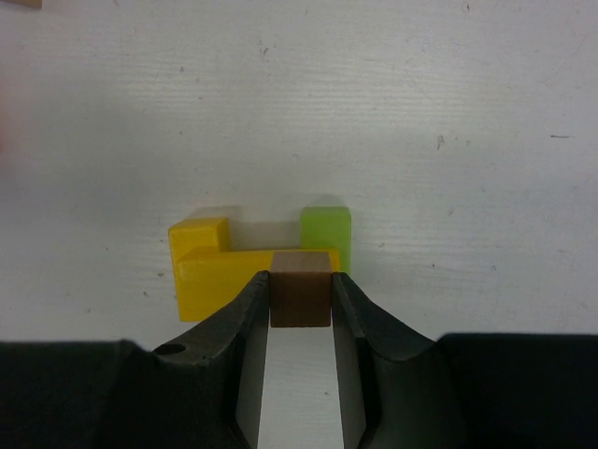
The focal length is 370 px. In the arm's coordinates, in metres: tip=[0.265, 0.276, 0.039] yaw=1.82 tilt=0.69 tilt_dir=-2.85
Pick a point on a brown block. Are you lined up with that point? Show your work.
Brown block: pixel (301, 299)
Going straight down, the gripper lands at: (303, 274)
Offset right in the picture ≈ 0.000 m
Offset up in the picture ≈ -0.008 m
Picture right, in the arm's axes = (cos(yaw), sin(yaw)) = (cos(1.82), sin(1.82)) = (-0.247, 0.969)
Picture up, in the arm's axes = (-sin(yaw), cos(yaw)) = (-0.969, -0.247)
Move = offset right · picture right + offset up · picture up = 0.000 · (-0.247, 0.969) + (-0.008) · (-0.969, -0.247) = (0.008, 0.002) m
Goal = tip + move = (0.265, 0.276) + (0.008, 0.002) = (0.273, 0.278) m
Length of the move = √(0.008² + 0.002²) = 0.008 m
Lined up (within 0.02 m)? 0.008 < 0.02, so yes
